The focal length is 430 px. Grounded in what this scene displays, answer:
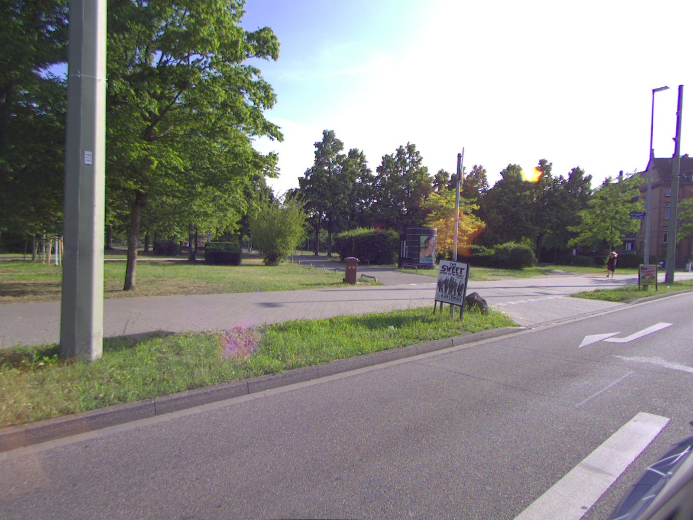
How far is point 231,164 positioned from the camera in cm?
1317

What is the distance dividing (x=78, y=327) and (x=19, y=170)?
6191 mm

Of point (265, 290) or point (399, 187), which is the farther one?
point (399, 187)

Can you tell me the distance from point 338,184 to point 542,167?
1133 inches

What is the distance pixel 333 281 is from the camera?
1535 centimetres

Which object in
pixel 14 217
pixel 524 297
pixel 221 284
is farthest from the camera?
pixel 524 297

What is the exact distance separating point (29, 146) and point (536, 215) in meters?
56.4

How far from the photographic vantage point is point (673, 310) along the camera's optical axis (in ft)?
42.4

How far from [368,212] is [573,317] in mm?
48192

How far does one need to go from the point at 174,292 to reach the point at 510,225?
173 feet

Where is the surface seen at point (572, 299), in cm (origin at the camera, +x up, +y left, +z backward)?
(-122, -722, -1440)

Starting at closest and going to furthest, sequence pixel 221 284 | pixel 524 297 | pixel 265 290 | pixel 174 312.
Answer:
pixel 174 312
pixel 265 290
pixel 221 284
pixel 524 297

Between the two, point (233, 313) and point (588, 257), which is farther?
point (588, 257)

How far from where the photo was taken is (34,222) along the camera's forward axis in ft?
108

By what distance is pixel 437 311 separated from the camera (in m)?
9.42

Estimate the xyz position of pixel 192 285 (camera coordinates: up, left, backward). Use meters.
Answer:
(-0.73, 4.57, -12.41)

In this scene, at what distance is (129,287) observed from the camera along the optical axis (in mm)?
10805

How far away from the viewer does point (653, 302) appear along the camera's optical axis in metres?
15.0

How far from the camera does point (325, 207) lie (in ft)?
148

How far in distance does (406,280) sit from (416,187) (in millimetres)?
32952

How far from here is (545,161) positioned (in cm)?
5789

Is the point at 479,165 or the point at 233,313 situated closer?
the point at 233,313

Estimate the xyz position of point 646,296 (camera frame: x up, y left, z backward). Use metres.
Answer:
(-1.23, -10.61, -16.09)
